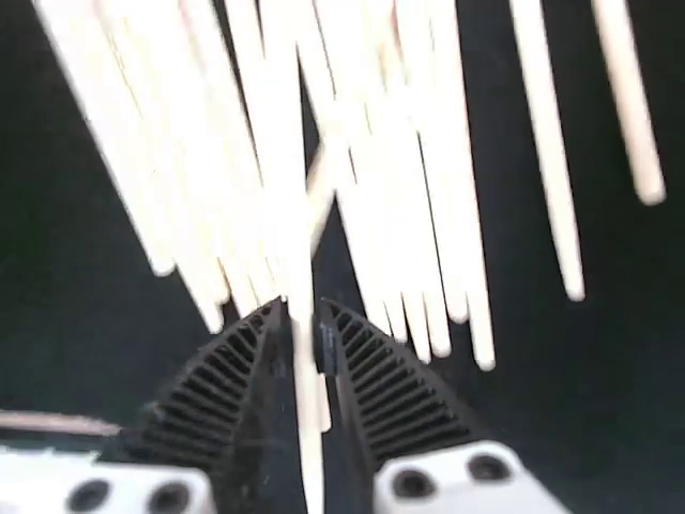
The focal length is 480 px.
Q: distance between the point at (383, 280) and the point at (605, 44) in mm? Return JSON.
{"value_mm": 76}
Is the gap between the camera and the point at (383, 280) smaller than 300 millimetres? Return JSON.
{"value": true}
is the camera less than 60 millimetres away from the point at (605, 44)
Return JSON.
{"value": false}
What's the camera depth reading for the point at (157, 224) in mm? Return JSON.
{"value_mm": 128}
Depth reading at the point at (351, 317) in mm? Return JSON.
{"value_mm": 121}
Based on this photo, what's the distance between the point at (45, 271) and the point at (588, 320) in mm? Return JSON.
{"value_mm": 153}
